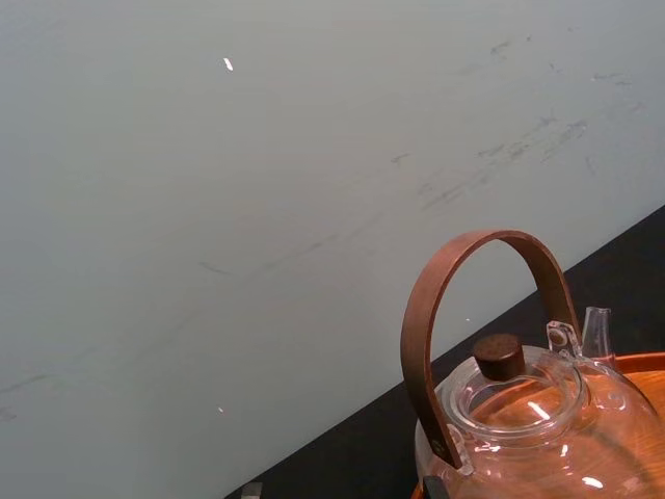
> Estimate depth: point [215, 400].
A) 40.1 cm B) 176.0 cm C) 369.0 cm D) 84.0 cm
A
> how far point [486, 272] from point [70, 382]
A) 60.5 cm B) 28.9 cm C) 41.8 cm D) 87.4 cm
C
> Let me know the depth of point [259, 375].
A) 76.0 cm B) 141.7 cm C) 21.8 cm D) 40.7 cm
D
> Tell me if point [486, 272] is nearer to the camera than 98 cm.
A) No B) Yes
B
